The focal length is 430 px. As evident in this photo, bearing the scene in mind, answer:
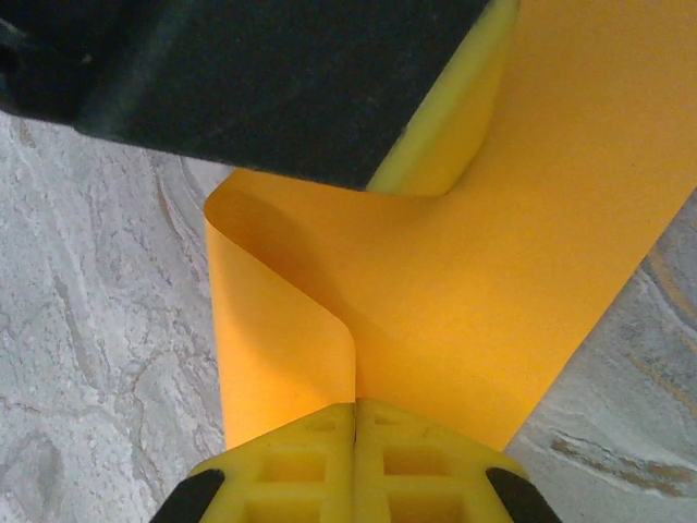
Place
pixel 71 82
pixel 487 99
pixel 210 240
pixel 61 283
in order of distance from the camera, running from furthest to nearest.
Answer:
1. pixel 61 283
2. pixel 210 240
3. pixel 487 99
4. pixel 71 82

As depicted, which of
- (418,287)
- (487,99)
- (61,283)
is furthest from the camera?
(61,283)

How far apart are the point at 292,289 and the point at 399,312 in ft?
0.098

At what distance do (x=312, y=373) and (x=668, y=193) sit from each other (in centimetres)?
8.5

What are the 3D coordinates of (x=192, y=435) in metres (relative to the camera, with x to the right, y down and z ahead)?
(-0.046, 0.050, 0.123)

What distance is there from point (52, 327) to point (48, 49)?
0.461ft

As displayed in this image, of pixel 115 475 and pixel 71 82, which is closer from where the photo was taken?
pixel 71 82

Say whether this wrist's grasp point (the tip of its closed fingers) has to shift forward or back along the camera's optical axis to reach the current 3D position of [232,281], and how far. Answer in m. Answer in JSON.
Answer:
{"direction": "forward", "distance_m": 0.026}

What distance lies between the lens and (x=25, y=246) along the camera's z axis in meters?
0.168

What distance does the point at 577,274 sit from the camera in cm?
8.5

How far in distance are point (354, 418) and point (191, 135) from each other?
0.058m

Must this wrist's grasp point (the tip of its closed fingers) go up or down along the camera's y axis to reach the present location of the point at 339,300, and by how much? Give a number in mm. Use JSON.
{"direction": "up", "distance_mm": 26}

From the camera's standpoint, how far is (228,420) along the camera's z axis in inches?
4.54

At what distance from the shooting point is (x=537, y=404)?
87 millimetres

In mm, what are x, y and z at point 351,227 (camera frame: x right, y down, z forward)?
(0, -9, 107)

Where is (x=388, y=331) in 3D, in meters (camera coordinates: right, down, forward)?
(0.009, 0.016, 0.101)

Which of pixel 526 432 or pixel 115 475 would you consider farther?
pixel 115 475

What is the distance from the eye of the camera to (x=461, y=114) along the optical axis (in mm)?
68

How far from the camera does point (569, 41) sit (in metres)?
0.090

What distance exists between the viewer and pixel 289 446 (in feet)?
0.234

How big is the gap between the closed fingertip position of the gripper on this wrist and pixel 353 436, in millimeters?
20

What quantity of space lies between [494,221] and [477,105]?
0.095ft

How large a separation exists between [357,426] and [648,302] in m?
0.060

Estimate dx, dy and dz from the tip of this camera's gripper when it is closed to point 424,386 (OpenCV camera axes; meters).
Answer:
(0.016, -0.007, 0.002)

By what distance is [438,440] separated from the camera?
0.235ft

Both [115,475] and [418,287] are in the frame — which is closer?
[418,287]

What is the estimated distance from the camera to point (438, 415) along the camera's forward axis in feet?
0.308
